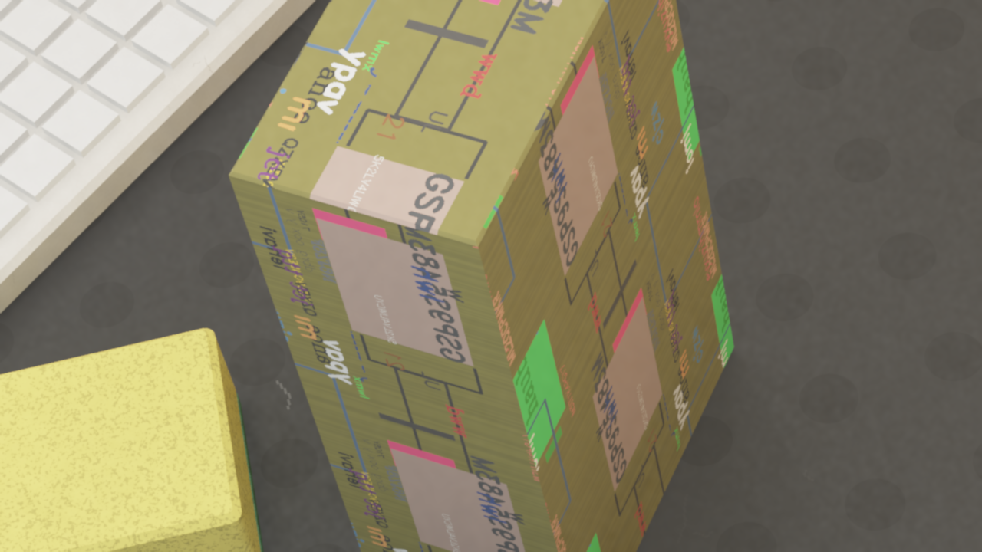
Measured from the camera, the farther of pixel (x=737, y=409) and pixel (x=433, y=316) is pixel (x=737, y=409).
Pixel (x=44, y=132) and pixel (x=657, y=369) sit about 8.5 inches from each other.
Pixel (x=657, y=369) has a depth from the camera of 34.9 inches.
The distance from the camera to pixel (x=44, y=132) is 39.5 inches.
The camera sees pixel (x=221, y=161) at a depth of 39.7 inches.
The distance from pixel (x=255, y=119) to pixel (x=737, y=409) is 7.0 inches.
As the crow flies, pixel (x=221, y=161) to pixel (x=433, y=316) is 9.4 inches.
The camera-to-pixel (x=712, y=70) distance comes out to 39.3 inches.
